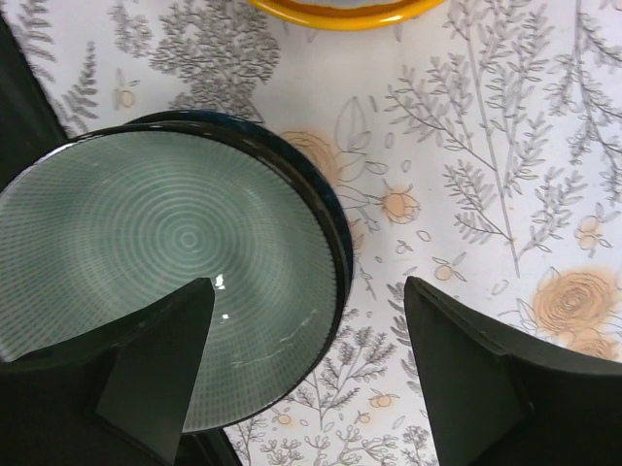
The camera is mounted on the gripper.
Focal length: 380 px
range the surface at column 197, row 316 to the surface at column 517, row 97 (inches): 6.7
nearer to lens (the surface at column 517, row 97 / the surface at column 513, row 302): surface at column 517, row 97
the surface at column 139, row 431 camera depth (inches): 3.4
the surface at column 513, row 302 ↔ the surface at column 139, row 431 distance (inches): 8.0
depth reading for the surface at column 606, row 198 (inches): 7.5
depth at the surface at column 50, row 183 (inches): 4.3
depth reading for the surface at column 197, row 316 (inches): 5.1
the surface at column 364, row 130 distance from the surface at column 606, row 198 (inches): 5.0
